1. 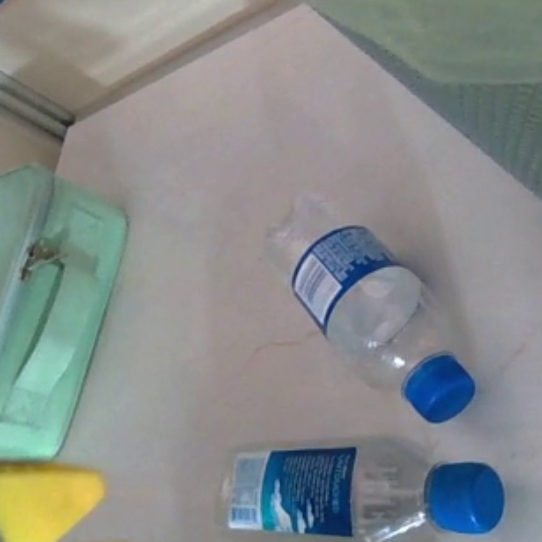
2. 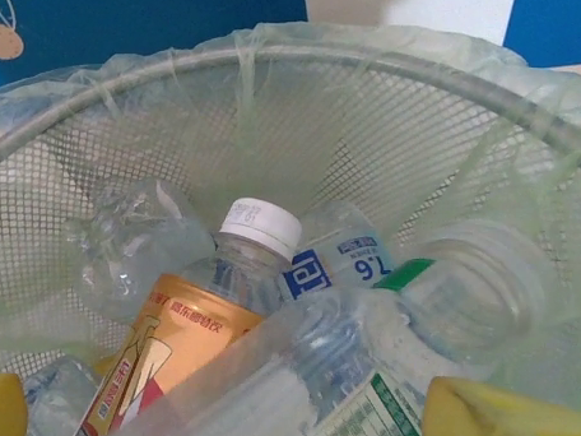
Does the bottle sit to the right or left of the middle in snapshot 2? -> left
